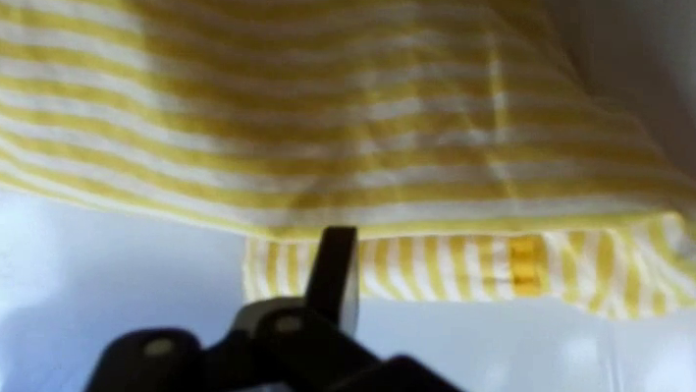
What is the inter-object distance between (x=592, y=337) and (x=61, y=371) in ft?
0.736

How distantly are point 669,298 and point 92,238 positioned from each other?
222 mm

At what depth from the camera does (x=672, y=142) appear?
0.719 feet

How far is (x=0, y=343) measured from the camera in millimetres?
334

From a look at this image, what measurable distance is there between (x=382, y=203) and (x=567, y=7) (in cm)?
9.7

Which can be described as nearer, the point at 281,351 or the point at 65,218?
the point at 281,351

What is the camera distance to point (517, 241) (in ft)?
0.662

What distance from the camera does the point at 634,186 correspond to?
0.156m

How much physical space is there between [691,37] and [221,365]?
0.565 ft

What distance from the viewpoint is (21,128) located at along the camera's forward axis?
0.604 ft

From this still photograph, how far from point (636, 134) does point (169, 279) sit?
0.196 meters

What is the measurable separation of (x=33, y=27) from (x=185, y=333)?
9.8cm

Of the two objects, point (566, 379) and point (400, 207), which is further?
point (566, 379)

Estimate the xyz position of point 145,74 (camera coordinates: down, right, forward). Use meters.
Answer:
(-0.028, -0.046, 0.168)

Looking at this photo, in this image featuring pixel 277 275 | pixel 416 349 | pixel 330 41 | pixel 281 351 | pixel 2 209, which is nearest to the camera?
pixel 281 351

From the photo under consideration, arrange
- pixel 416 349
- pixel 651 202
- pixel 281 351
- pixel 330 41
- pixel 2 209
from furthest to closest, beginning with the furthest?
pixel 2 209, pixel 416 349, pixel 330 41, pixel 651 202, pixel 281 351

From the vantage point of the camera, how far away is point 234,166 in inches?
6.76

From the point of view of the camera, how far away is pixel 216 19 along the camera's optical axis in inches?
6.92

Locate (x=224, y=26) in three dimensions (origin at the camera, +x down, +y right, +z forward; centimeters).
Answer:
(-4.1, -3.0, 17.7)

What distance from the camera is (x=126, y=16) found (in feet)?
0.545

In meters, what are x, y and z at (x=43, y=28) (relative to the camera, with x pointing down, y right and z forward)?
(-0.039, -0.070, 0.172)

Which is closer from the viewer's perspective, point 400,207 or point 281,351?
point 281,351

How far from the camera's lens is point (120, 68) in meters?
0.170
